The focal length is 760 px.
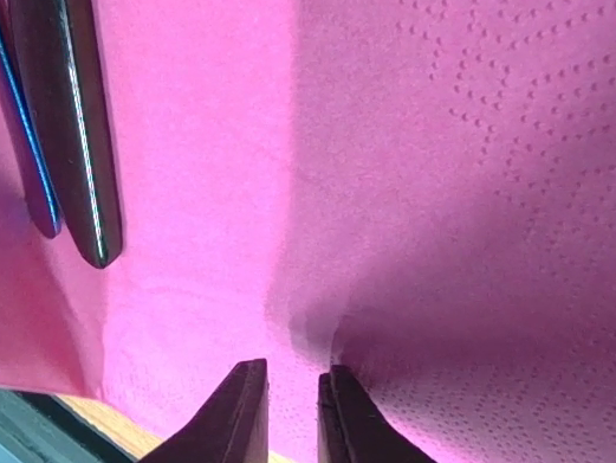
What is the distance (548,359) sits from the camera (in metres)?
0.11

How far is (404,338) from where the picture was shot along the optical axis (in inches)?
5.01

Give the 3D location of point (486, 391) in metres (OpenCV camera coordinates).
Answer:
(0.029, 0.026, 0.122)

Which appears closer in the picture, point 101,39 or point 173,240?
point 101,39

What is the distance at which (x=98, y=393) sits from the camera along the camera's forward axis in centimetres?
25.0

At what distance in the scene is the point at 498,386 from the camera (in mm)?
120

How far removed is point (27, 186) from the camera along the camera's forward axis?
0.17m

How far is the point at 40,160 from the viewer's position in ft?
0.51

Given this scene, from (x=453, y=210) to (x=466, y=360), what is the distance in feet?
0.10

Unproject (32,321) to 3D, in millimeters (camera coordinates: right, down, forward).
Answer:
(-75, 24, 204)

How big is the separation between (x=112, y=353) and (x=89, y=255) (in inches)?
2.53

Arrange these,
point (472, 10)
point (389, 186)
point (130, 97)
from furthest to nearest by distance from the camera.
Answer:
point (130, 97)
point (389, 186)
point (472, 10)

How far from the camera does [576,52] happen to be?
78 millimetres

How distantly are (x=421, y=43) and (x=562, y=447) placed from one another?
0.227 feet

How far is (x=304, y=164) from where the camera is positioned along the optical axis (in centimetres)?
11.4

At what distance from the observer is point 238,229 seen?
5.43 inches

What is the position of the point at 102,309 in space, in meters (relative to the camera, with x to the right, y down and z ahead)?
(-0.056, 0.021, 0.207)

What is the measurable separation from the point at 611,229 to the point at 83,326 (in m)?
0.17

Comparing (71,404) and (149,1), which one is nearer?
(149,1)

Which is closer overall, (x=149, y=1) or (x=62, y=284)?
(x=149, y=1)

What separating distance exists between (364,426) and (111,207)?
78 mm

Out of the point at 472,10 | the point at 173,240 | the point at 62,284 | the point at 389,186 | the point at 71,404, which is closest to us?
the point at 472,10
